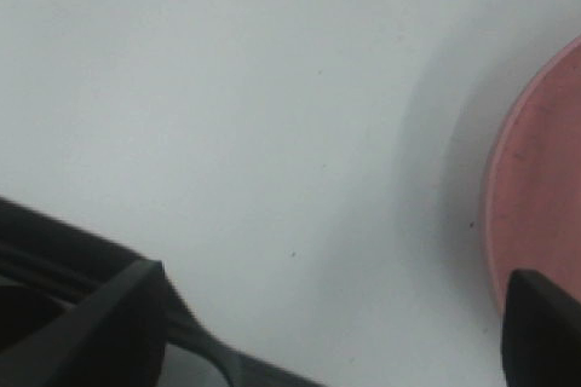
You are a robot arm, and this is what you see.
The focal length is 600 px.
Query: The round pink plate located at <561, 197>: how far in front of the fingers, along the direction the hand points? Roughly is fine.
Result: 14 centimeters forward.
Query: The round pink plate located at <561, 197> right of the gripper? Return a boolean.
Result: true
